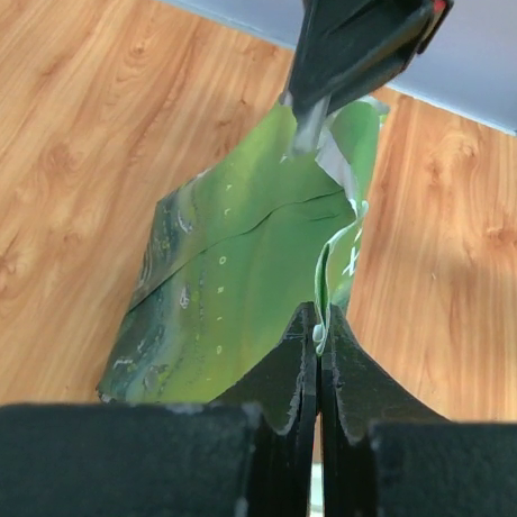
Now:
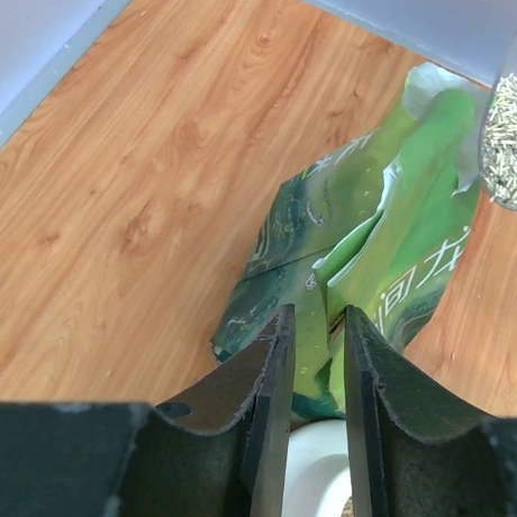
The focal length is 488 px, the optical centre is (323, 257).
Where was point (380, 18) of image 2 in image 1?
[263, 22]
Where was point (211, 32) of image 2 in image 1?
[77, 44]
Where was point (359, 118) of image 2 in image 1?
[249, 126]
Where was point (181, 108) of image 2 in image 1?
[47, 129]
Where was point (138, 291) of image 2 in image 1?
[10, 340]
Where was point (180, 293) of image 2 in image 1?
[61, 337]
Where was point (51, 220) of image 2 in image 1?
out of view
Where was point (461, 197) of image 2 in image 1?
moved
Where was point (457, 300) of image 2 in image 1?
[370, 304]
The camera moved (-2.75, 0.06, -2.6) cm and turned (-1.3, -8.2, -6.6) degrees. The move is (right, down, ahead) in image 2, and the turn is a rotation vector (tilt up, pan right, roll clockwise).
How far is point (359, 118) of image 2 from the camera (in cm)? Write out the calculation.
Match in image 1: (249, 126)
Lens distortion: small
Without the rotation = (249, 126) rotated by (1.3, 8.2, 6.6) degrees = (335, 112)
Parallax in x = 335 - 359 = -24 px
Pixels from centre = 335 - 323 = 12 px
Depth = (focal length * move right - pixels from centre * move ahead) / parallax = (488 * (-2.75) - 12 * (-2.6)) / (-24) = (-1342 - (-31.2)) / (-24) = -1310.8 / (-24) = 54.6 cm
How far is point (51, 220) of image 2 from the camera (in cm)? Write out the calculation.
Match in image 1: out of view, so can't triangulate
Depth: about 43.3 cm
